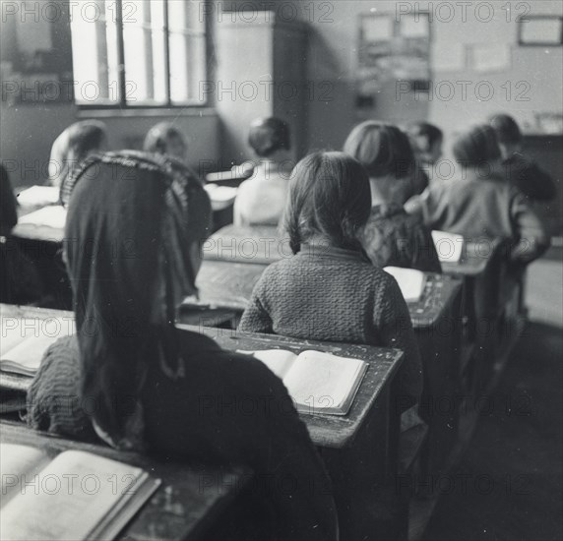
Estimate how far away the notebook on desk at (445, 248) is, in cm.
201.6
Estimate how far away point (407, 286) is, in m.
1.620
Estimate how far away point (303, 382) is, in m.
1.087
